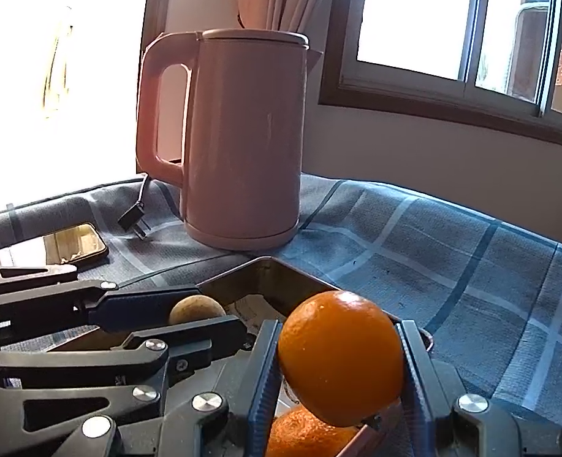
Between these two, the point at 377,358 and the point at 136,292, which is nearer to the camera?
the point at 377,358

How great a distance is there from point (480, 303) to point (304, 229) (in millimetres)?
227

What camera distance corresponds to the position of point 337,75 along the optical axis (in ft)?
3.594

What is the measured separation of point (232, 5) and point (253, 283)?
3.059 feet

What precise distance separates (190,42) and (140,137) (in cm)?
11.5

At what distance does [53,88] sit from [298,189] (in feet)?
6.915

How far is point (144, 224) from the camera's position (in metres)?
0.408

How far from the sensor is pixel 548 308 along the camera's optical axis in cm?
28.3

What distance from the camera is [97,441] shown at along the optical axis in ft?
0.211

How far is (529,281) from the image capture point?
0.308m

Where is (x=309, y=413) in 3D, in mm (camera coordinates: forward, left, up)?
(170, -12, -91)

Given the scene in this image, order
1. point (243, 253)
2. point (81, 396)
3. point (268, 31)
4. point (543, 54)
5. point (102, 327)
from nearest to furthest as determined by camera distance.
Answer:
point (81, 396) < point (102, 327) < point (268, 31) < point (243, 253) < point (543, 54)

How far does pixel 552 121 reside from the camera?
56.73 inches

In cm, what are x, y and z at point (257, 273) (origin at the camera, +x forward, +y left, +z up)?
(29.9, 1.9, -3.6)

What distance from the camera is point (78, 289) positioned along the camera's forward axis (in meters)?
0.147

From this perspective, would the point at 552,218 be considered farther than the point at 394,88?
Yes

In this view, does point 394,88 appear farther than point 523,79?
No

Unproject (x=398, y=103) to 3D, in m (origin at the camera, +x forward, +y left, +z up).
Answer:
(1.174, -0.384, 0.424)

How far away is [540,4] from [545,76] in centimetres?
36.8

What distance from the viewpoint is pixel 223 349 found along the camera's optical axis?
5.88 inches

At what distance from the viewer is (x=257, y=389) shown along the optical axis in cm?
8.5

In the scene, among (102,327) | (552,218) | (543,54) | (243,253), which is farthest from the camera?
(552,218)

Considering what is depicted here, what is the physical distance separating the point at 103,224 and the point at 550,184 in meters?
1.906
